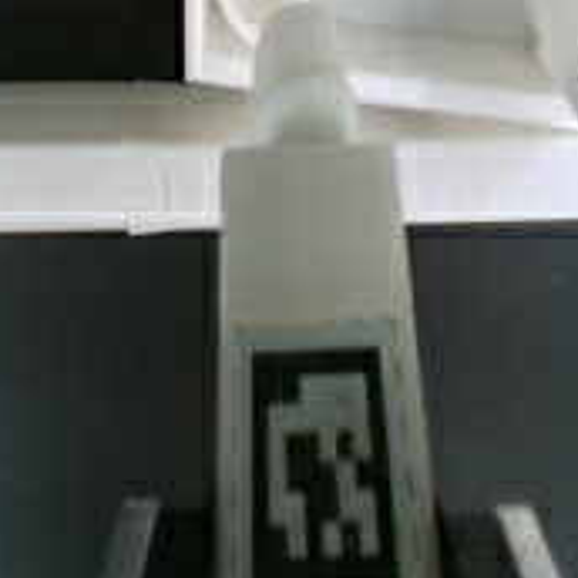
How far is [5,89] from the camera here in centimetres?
20.6

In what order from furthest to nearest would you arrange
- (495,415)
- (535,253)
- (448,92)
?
(495,415) > (535,253) > (448,92)

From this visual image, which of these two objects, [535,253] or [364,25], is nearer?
[364,25]

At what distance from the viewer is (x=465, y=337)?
0.869ft

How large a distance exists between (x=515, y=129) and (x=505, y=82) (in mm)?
11

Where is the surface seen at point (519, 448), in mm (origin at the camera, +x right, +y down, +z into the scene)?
(126, 49, 294)

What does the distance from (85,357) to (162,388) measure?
0.122 ft

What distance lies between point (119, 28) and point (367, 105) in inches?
3.79

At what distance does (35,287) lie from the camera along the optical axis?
24.1 centimetres

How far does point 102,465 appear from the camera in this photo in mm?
282

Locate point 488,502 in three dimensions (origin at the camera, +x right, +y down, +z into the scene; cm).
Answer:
(11.5, 6.9, 30.8)

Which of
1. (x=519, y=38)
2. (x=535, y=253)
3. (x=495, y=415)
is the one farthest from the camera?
(x=495, y=415)

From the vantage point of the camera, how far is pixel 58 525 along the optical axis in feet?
0.972

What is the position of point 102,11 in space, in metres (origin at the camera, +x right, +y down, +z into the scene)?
(-0.071, -0.059, 0.200)

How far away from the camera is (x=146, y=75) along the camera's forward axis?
0.209 metres

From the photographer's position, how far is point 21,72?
207 millimetres

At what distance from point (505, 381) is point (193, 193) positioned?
0.574 feet

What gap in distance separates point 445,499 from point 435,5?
0.168 meters

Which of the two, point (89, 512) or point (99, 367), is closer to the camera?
point (99, 367)

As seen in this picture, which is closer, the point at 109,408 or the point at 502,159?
the point at 502,159

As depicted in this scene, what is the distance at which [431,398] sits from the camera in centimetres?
27.7

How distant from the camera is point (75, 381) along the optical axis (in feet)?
0.857

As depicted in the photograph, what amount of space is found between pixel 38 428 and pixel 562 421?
27.5 cm
